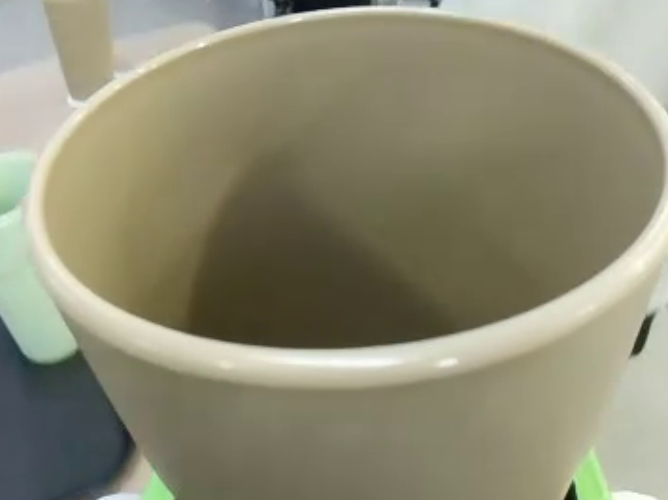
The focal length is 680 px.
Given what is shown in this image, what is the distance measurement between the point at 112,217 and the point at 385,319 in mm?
66

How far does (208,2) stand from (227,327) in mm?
3330

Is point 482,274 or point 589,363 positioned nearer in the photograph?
point 589,363

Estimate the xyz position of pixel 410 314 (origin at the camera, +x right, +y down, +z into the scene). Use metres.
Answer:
(0.016, 0.013, 0.142)

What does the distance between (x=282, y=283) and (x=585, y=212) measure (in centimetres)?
6.2

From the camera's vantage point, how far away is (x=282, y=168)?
0.403ft

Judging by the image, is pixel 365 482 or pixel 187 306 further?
pixel 187 306

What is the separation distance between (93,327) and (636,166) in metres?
0.070

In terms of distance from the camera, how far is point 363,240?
0.133 meters

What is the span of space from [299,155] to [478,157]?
0.105 feet

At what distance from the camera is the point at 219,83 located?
0.110 metres

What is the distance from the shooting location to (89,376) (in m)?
0.517

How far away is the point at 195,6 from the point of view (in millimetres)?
3120

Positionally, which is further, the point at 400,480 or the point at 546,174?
the point at 546,174

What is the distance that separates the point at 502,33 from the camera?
0.104m

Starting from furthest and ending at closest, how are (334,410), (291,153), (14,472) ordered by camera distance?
1. (14,472)
2. (291,153)
3. (334,410)

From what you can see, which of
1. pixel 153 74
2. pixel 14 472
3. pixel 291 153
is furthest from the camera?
pixel 14 472

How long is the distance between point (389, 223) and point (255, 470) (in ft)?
0.226

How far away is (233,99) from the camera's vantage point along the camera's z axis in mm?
112

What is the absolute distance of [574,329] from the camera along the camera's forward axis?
6.2 cm

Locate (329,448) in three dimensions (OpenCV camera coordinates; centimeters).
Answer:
(-0.1, 1.9, 6.5)

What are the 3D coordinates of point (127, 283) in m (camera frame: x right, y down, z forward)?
(-0.033, 0.005, 0.105)

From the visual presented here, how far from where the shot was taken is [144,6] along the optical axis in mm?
3169
